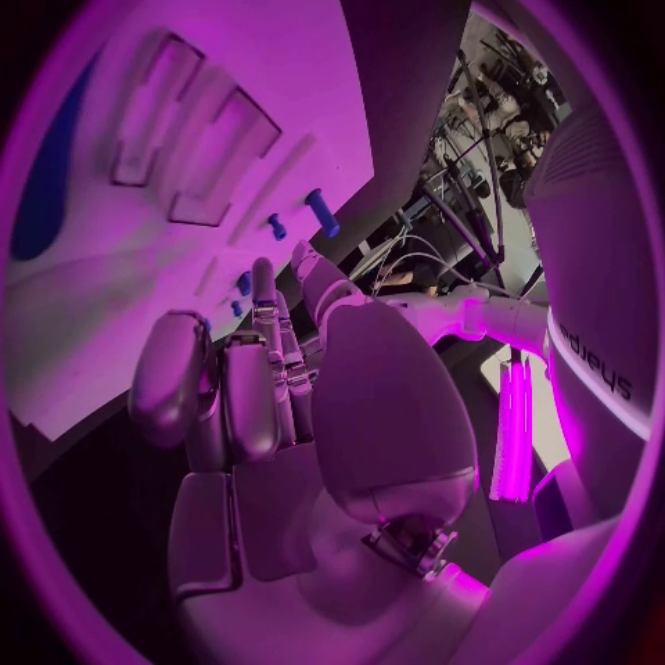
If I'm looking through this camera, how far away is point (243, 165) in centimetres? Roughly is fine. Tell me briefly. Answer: Roughly 9 cm from the viewpoint.
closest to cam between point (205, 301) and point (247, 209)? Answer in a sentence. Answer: The closer one is point (247, 209).
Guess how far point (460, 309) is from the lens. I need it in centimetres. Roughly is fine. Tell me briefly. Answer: Somewhere near 38 cm.
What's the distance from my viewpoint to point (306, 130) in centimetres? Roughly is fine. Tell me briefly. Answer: 11 cm.
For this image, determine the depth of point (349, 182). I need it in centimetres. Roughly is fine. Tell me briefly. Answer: Roughly 23 cm.
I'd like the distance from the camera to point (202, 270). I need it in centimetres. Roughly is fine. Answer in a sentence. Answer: That's 16 cm.
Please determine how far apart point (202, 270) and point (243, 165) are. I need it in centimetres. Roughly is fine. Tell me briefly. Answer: ~11 cm
